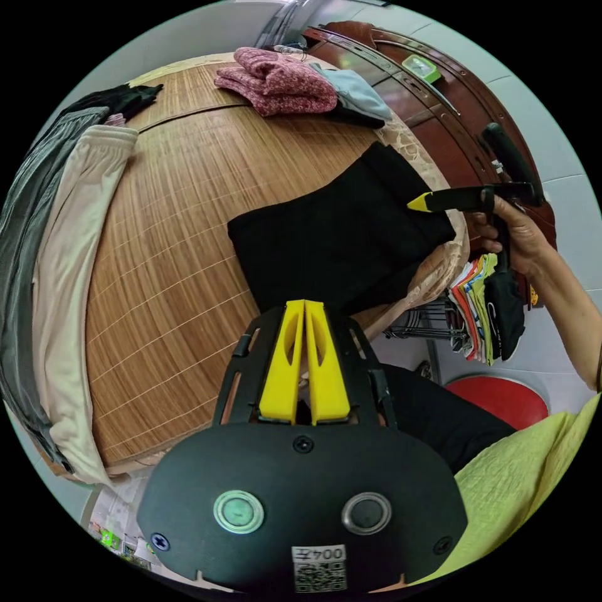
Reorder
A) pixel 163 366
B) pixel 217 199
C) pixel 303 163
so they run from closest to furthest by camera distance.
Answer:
1. pixel 163 366
2. pixel 217 199
3. pixel 303 163

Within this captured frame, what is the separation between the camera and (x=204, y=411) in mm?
231

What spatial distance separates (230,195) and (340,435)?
1.192ft

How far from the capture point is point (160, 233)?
22.7cm

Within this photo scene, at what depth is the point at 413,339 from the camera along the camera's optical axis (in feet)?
3.914

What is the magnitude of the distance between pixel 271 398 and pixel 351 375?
0.118 ft

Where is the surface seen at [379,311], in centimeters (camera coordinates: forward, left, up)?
(36.3, -16.6, -1.2)

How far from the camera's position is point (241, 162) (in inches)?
10.95

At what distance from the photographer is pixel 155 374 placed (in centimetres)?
21.0

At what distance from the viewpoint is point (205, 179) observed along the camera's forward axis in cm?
25.5

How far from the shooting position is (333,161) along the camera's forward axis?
35.9 centimetres

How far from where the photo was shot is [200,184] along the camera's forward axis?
251 millimetres

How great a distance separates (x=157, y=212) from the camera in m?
0.223

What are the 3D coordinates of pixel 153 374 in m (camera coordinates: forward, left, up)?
(0.209, 0.240, -0.109)

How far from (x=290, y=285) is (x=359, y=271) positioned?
13.8cm

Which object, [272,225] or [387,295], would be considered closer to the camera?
[272,225]

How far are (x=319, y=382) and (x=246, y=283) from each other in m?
0.237

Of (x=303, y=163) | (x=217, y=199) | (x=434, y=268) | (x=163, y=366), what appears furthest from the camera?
(x=434, y=268)

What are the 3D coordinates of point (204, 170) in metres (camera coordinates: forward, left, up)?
(0.253, 0.193, 0.265)

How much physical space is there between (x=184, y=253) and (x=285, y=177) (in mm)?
249

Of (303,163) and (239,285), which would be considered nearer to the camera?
(239,285)

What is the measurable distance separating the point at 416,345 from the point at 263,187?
1.431 m
